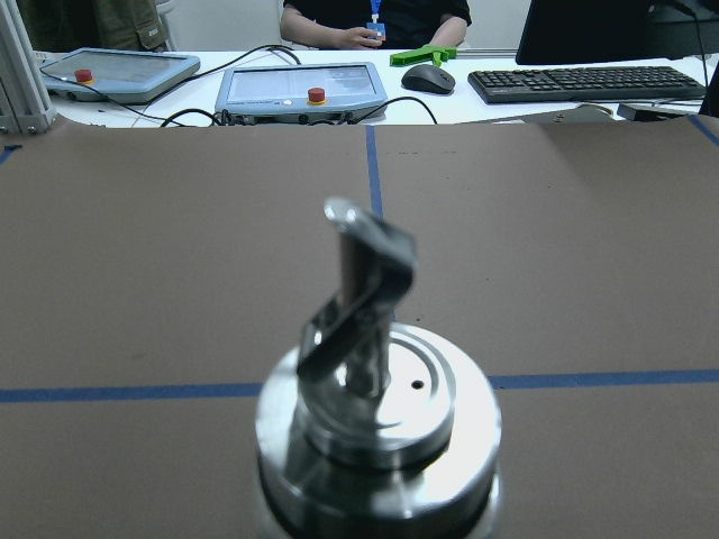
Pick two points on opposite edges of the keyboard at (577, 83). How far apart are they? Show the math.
Actual size ≈ 44.3 cm
Edges: (473, 86), (696, 81)
Apparent size = √((696 − 473)² + (86 − 81)²) = 223 px
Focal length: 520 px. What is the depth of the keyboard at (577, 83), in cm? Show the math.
Distance = focal length × actual size ÷ apparent size = 520 × 44.3 ÷ 223 = 103.3 cm
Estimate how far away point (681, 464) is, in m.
0.282
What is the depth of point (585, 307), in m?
0.381
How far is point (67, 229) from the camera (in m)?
0.454
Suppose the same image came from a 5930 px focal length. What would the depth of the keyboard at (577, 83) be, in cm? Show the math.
Distance = focal length × actual size ÷ apparent size = 5930 × 44.3 ÷ 223 = 1178.0 cm
